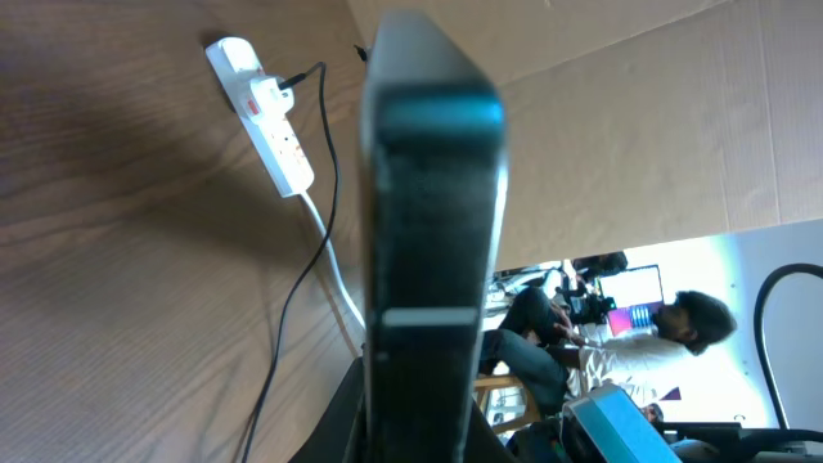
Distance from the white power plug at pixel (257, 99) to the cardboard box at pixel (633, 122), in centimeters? 64.6
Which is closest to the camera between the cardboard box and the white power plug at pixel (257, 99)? white power plug
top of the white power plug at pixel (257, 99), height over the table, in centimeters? 5.5
